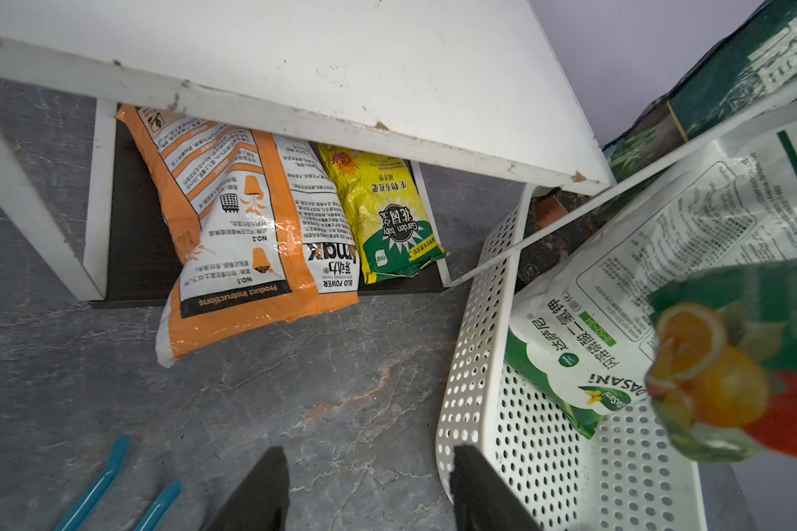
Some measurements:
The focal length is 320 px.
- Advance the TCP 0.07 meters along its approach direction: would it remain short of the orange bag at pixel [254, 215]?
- yes
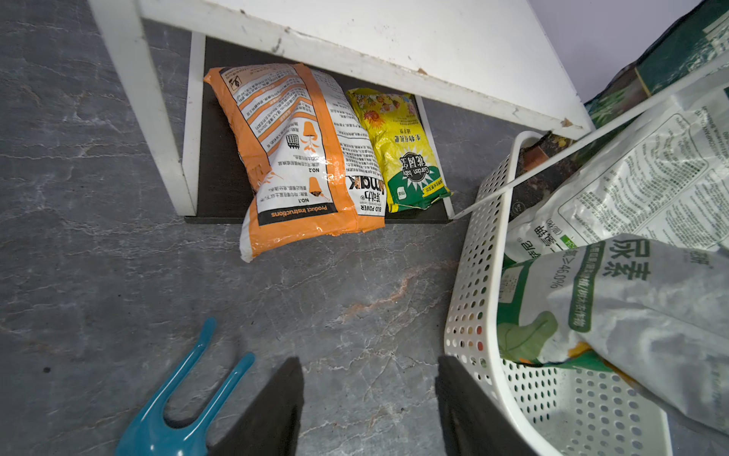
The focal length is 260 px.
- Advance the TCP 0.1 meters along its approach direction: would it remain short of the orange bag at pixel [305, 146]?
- yes
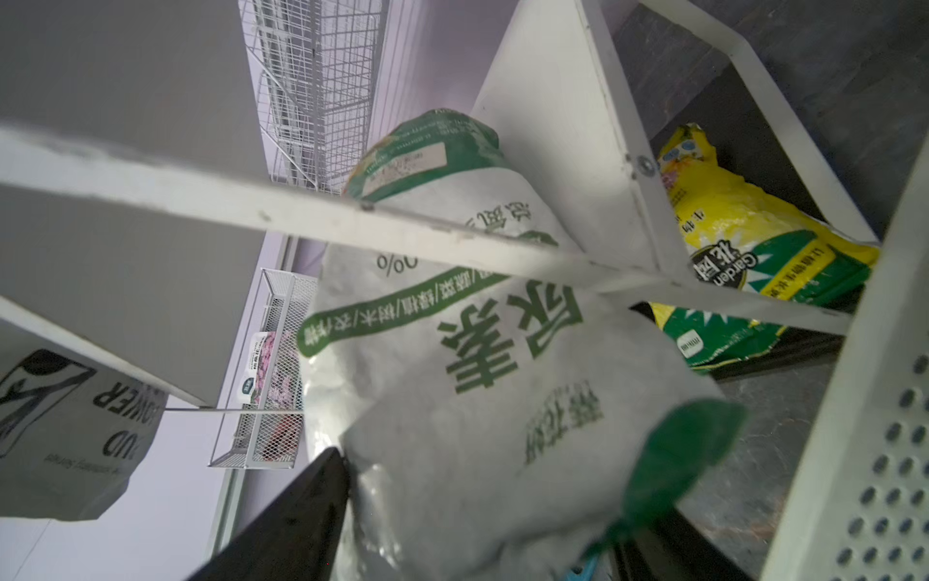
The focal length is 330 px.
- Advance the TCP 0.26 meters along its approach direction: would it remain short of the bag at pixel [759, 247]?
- no
